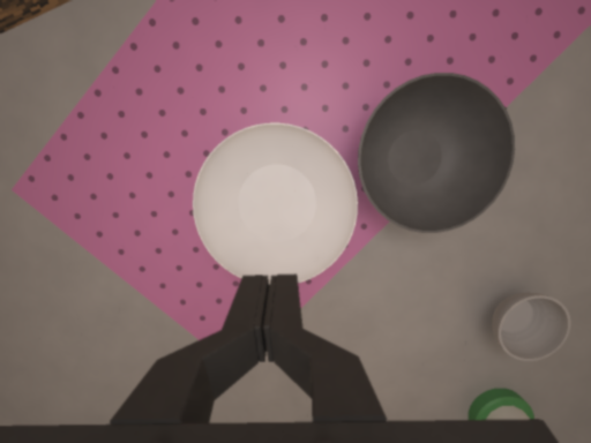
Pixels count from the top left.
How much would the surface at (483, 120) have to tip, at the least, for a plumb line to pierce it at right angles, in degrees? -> 62 deg
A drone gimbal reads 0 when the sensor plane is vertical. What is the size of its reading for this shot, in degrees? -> 79 deg
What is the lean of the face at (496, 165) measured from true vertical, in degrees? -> 19 deg
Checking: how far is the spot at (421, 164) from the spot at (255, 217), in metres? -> 0.228m
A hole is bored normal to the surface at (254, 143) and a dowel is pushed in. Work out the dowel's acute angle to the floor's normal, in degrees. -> 42 deg
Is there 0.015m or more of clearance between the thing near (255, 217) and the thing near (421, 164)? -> No
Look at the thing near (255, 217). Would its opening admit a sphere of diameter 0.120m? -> Yes
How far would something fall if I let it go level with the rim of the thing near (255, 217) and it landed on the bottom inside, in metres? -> 0.043m
